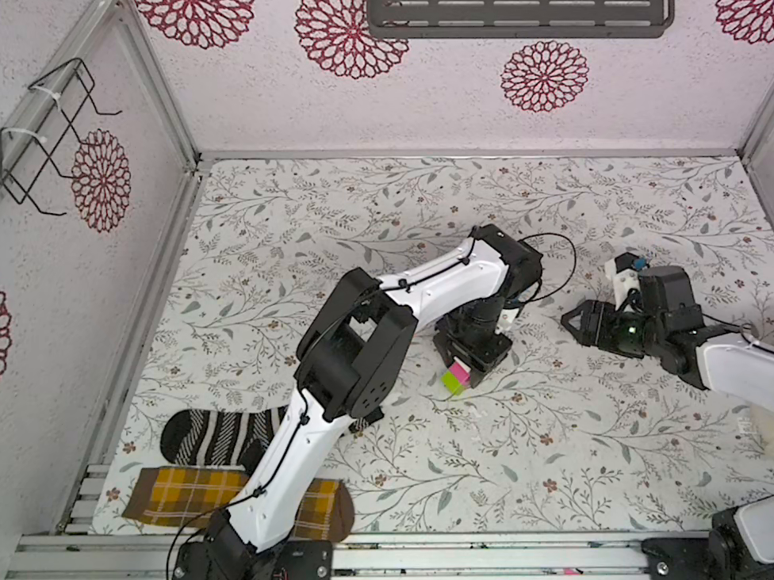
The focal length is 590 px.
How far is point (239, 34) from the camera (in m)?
1.064
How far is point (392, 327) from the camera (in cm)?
56.7
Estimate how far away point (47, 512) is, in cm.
84.6
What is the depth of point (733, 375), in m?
0.620
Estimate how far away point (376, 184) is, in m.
1.195
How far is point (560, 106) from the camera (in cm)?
120.5
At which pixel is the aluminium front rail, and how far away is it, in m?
(114, 577), 0.767 m
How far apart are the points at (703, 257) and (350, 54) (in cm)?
75.3
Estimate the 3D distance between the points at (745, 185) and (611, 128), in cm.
28.8
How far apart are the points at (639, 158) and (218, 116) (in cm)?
87.8
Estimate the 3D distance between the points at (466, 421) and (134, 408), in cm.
50.7
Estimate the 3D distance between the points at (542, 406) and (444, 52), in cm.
64.6
